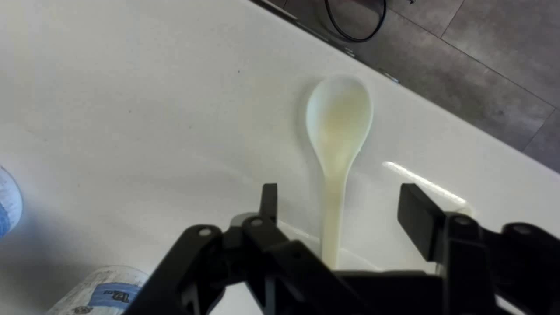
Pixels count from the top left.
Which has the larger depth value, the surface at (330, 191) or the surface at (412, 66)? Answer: The surface at (412, 66).
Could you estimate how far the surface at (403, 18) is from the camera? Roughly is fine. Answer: About 92 cm.
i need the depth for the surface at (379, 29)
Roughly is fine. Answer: About 93 cm.
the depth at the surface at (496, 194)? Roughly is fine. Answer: About 20 cm.
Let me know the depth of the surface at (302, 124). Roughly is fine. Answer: About 18 cm.
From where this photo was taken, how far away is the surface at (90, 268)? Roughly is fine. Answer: About 22 cm.
